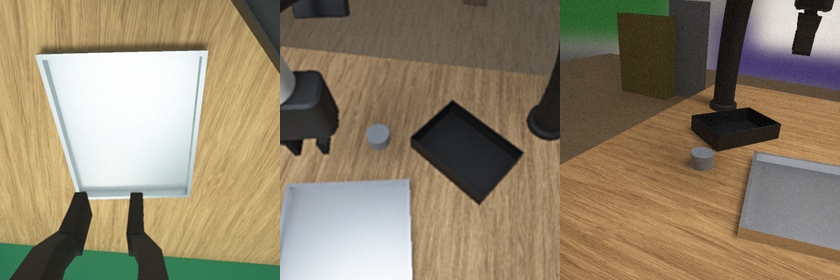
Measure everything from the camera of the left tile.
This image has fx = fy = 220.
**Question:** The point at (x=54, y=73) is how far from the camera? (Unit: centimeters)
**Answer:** ~34.8 cm.

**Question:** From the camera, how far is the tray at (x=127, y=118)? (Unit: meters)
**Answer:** ~0.388 m.

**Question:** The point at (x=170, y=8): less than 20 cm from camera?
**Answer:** No.

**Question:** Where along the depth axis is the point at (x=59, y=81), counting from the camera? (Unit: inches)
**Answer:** ~13.9 in.

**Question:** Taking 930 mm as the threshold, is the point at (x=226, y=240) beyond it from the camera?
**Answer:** No.

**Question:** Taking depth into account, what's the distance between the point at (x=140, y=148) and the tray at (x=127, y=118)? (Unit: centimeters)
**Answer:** ~6.9 cm.

